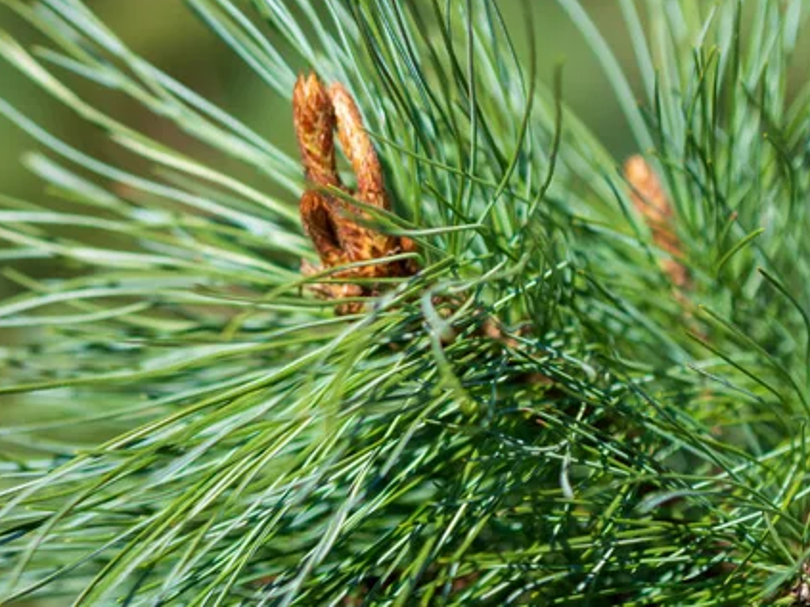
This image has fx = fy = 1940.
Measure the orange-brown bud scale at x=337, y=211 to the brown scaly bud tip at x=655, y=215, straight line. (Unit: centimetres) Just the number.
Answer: 6.7
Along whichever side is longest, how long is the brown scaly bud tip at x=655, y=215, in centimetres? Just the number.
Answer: 2.1
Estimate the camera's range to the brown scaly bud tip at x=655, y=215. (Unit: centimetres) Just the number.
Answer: 28.6
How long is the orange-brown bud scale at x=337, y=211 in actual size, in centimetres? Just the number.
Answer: 3.0
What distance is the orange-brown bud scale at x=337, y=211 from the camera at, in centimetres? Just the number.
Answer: 23.9
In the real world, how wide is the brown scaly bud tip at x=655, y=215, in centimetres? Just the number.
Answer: 0.4
